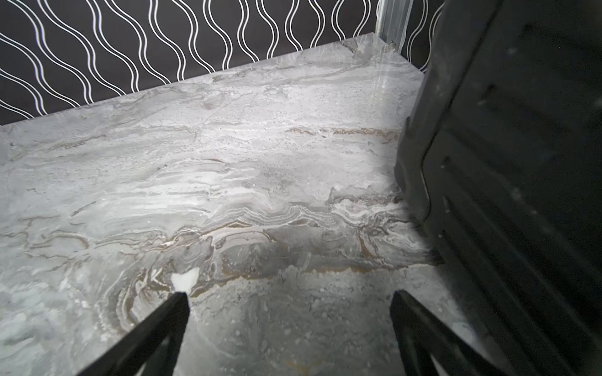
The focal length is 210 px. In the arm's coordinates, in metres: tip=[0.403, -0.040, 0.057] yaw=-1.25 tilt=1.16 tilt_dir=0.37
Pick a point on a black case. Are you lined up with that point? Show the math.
Black case: pixel (521, 163)
Spot straight below the gripper: (301, 323)
Error right in the image ≈ 0.080 m
Error up in the image ≈ 0.027 m
Image right, in the arm's axes = (cos(yaw), sin(yaw)) = (cos(-1.25), sin(-1.25)) = (0.315, -0.949)
Image up, in the arm's axes = (-sin(yaw), cos(yaw)) = (0.949, 0.315)
Move = error right · image right + error up · image up = 0.080 · (0.315, -0.949) + 0.027 · (0.949, 0.315) = (0.051, -0.067) m
Goal = tip + move = (0.403, -0.040) + (0.051, -0.067) = (0.454, -0.107) m
Length of the move = √(0.051² + (-0.067)²) = 0.084 m
Lined up (within 0.02 m)? 0.084 ≥ 0.02, so no
